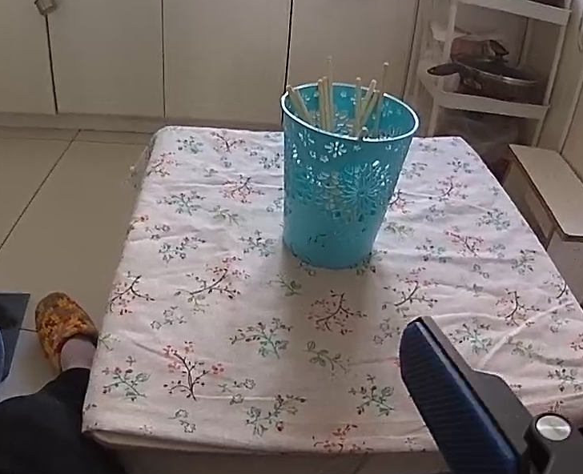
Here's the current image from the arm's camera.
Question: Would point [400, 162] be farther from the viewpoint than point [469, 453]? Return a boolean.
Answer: True

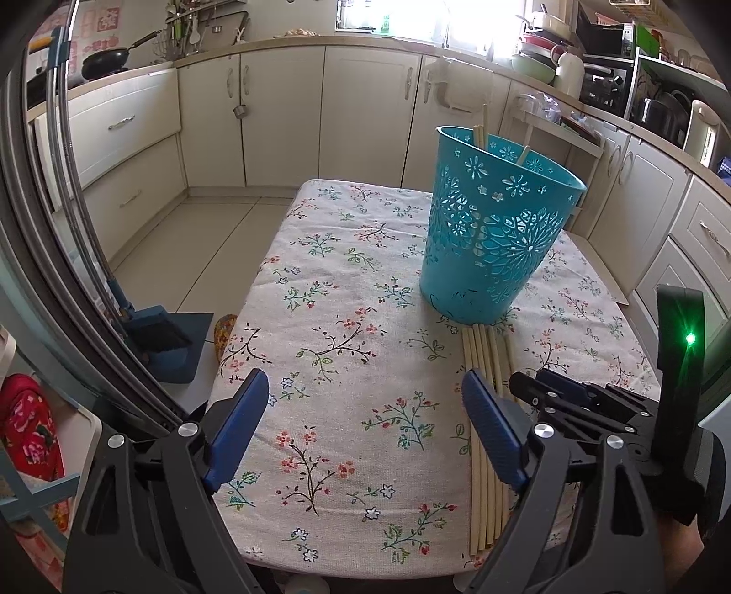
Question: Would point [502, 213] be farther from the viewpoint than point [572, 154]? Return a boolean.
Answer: False

